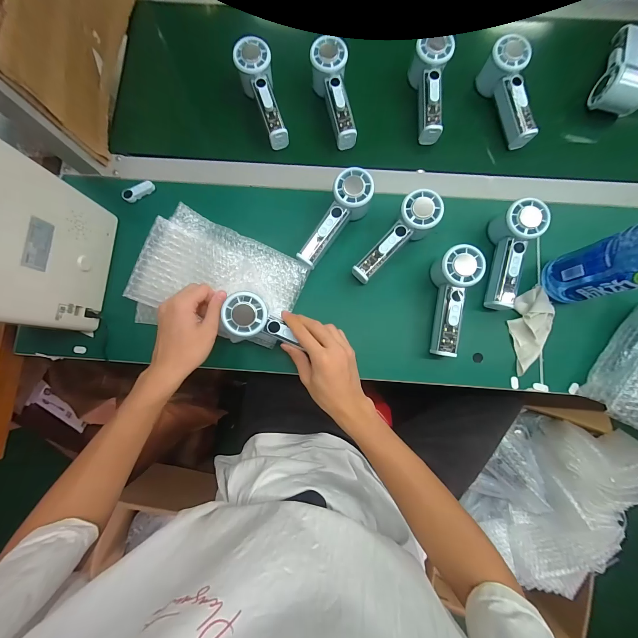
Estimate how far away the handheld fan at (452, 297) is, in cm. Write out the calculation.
Edge pixels: (468, 244), (430, 353)
Physical size ≈ 16.7 cm
Size in pixels = √((468 - 430)² + (353 - 244)²) = 115 px
Focal length ≈ 290 px
Depth = focal length · physical size / size in pixels = 290 · 16.7 / 115 = 42.1 cm
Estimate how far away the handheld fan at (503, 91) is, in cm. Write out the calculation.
Edge pixels: (502, 36), (510, 150)
Physical size ≈ 18.2 cm
Size in pixels = √((510 - 502)² + (150 - 36)²) = 114 px
Depth = focal length · physical size / size in pixels = 290 · 18.2 / 114 = 46.3 cm
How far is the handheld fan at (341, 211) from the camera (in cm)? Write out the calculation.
Edge pixels: (363, 169), (311, 268)
Physical size ≈ 16.9 cm
Size in pixels = √((363 - 311)² + (268 - 169)²) = 112 px
Depth = focal length · physical size / size in pixels = 290 · 16.9 / 112 = 43.8 cm
